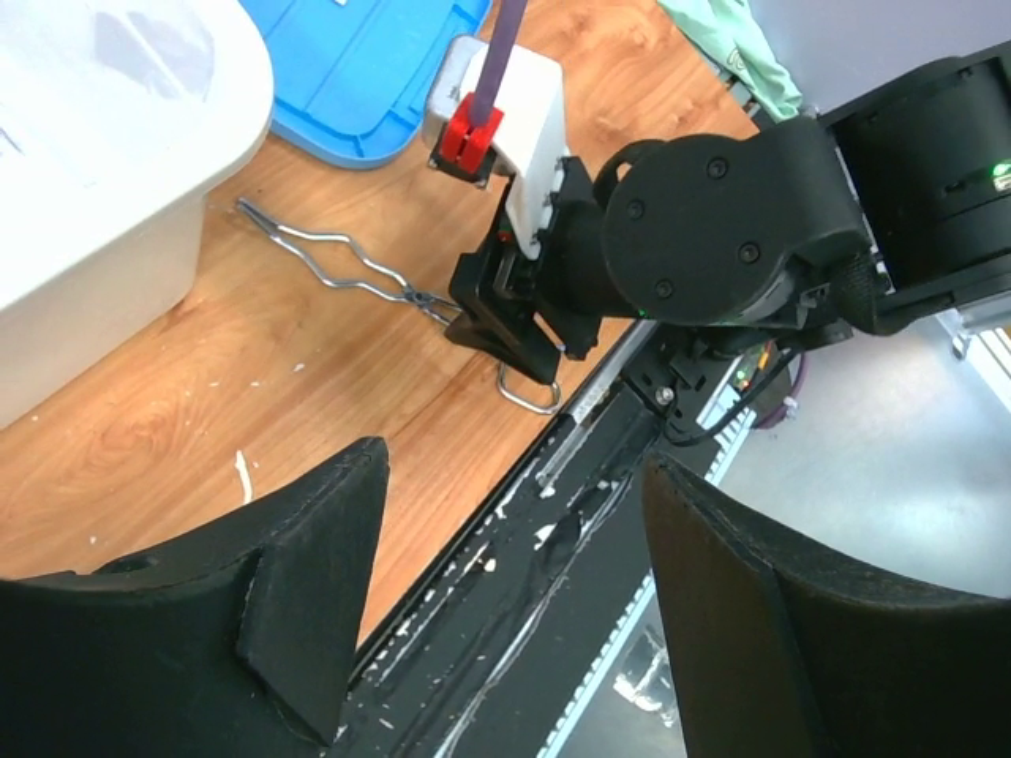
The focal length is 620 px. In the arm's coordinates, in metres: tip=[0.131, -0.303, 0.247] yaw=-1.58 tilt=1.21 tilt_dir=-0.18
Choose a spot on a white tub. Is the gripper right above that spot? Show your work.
White tub: at (135, 101)
Where the gripper would land: (344, 522)
Offset right in the picture ≈ -0.127 m
Offset up in the picture ≈ 0.169 m
Picture right, in the arm's axes = (cos(yaw), sin(yaw)) = (cos(-1.58), sin(-1.58)) = (-0.009, -1.000)
Picture up, in the arm's axes = (-sin(yaw), cos(yaw)) = (1.000, -0.009)
Move = offset right × picture right + offset up × picture up = -0.127 × (-0.009, -1.000) + 0.169 × (1.000, -0.009) = (0.170, 0.125) m
Target = tip + move = (0.131, -0.303) + (0.170, 0.125) = (0.301, -0.178) m
Distance to move = √(0.170² + 0.125²) = 0.211 m
Lined up (within 0.02 m)? 0.211 ≥ 0.02, so no
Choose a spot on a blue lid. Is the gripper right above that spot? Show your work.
Blue lid: at (356, 62)
Where the gripper would land: (344, 522)
Offset right in the picture ≈ -0.029 m
Offset up in the picture ≈ 0.298 m
Picture right, in the arm's axes = (cos(yaw), sin(yaw)) = (cos(-1.58), sin(-1.58)) = (-0.009, -1.000)
Picture up, in the arm's axes = (-sin(yaw), cos(yaw)) = (1.000, -0.009)
Move = offset right × picture right + offset up × picture up = -0.029 × (-0.009, -1.000) + 0.298 × (1.000, -0.009) = (0.298, 0.026) m
Target = tip + move = (0.131, -0.303) + (0.298, 0.026) = (0.429, -0.277) m
Distance to move = √(0.298² + 0.026²) = 0.299 m
Lined up (within 0.02 m)? 0.299 ≥ 0.02, so no
